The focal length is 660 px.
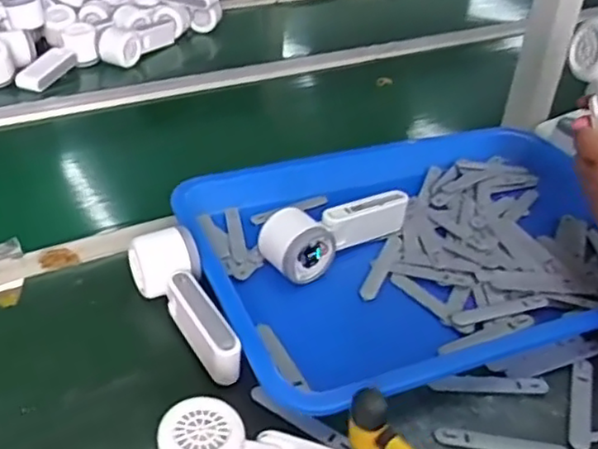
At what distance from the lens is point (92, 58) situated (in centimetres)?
104.9

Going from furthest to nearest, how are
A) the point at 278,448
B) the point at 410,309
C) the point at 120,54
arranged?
the point at 120,54 → the point at 410,309 → the point at 278,448

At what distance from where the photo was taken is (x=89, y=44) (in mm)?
1041

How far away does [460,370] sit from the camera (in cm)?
57.0

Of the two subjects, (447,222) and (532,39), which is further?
(532,39)

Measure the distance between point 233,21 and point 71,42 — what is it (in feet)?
1.613

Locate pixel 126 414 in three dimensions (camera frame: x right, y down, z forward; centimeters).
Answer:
(-13.5, 14.9, 50.9)

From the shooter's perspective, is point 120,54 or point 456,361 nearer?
point 456,361

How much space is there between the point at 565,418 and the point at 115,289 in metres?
0.397

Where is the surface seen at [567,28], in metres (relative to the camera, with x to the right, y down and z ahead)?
(0.315, -0.232, 0.815)

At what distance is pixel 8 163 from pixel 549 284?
77.5cm

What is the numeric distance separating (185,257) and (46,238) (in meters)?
0.589

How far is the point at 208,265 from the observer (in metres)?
0.600

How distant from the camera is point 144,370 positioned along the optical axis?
544mm

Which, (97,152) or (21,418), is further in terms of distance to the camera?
(97,152)

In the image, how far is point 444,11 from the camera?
1.637 meters

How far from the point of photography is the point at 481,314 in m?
0.617

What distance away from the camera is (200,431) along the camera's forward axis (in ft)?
1.434

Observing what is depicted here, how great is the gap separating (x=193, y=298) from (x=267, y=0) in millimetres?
1021

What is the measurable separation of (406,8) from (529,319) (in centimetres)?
117.1

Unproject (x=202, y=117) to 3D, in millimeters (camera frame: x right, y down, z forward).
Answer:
(-257, -286, 1747)

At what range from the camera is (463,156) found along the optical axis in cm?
83.5

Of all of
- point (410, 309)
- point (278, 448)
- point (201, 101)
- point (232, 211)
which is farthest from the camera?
point (201, 101)
